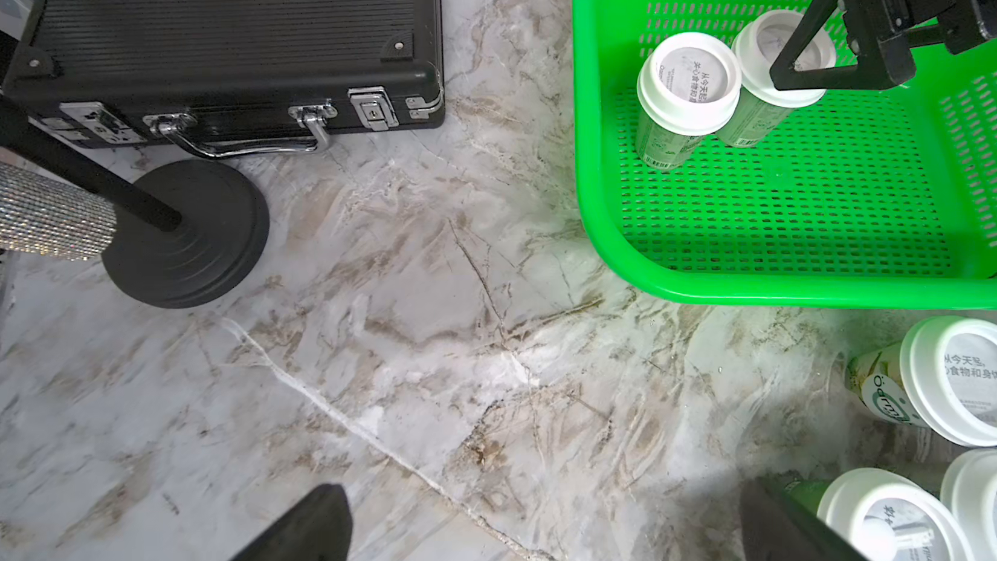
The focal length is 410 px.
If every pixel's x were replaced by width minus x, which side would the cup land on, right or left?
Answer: left
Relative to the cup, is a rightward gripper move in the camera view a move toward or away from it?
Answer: toward
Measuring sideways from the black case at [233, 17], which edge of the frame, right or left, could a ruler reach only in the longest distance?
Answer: right
